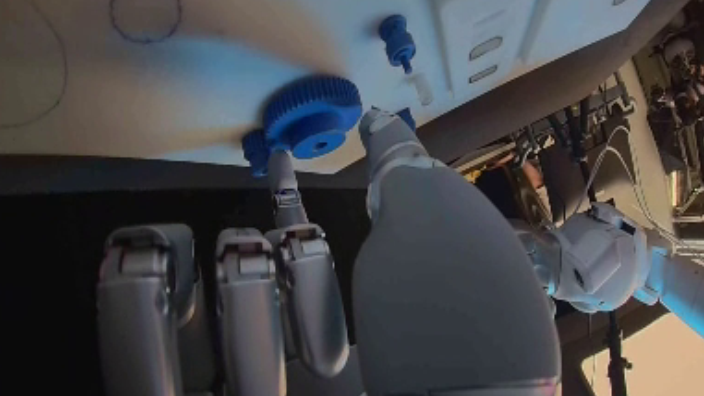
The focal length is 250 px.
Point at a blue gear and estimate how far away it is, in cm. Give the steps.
Position in the image: (311, 117)
Edges: (313, 76), (313, 156)
Span in pixels = 156 - 76 = 80 px
True span ≈ 4.3 cm
Depth = focal length · true span / span in pixels = 250 · 4.3 / 80 = 13.4 cm
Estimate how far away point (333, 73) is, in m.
0.13
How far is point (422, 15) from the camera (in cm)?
10.8
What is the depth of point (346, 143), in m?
0.24
